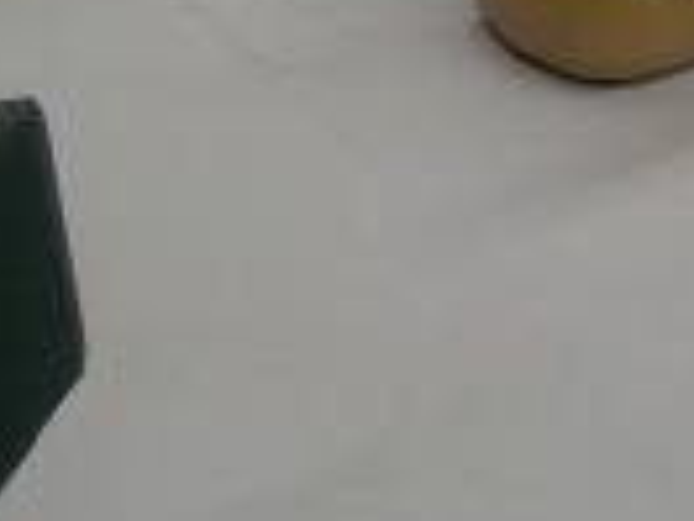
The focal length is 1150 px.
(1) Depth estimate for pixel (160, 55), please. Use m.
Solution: 0.307 m
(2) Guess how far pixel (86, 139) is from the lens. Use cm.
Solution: 27.5 cm
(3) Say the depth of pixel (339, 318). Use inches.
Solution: 8.8 in
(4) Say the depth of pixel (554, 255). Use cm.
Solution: 23.7 cm
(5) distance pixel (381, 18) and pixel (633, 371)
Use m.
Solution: 0.153 m
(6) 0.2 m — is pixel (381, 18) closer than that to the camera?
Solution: no
